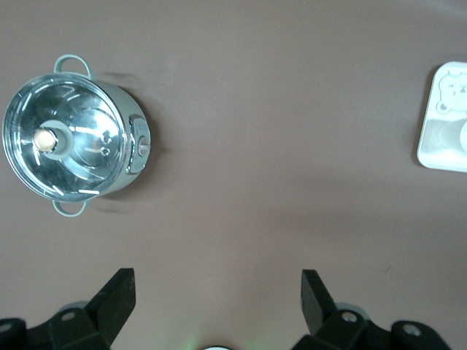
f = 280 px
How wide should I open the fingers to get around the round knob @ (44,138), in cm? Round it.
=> The round knob @ (44,138): about 4 cm.
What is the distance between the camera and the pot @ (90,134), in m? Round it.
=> I'd estimate 0.60 m.
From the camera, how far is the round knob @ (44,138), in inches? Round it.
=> It's 19 in away.
